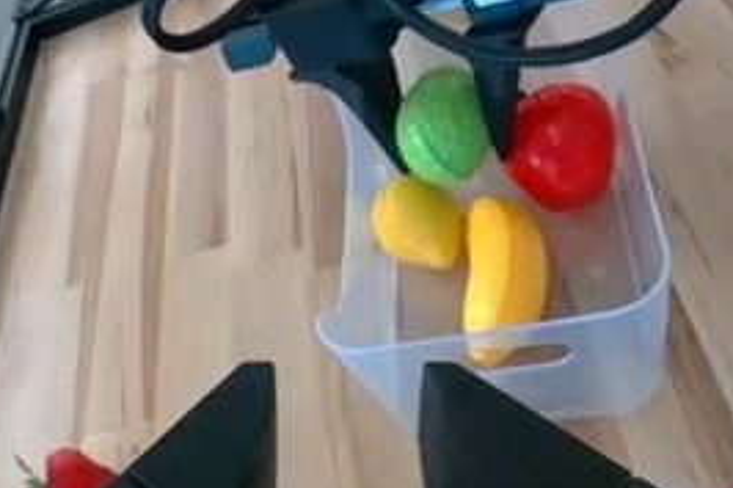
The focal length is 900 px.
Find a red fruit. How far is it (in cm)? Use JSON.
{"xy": [560, 144], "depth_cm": 42.7}
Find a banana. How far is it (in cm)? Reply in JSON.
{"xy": [502, 274], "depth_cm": 41.8}
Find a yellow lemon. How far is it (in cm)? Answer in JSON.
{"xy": [420, 221], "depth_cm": 44.9}
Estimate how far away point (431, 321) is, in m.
0.459
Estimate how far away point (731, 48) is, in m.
0.495
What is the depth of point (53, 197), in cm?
66.5
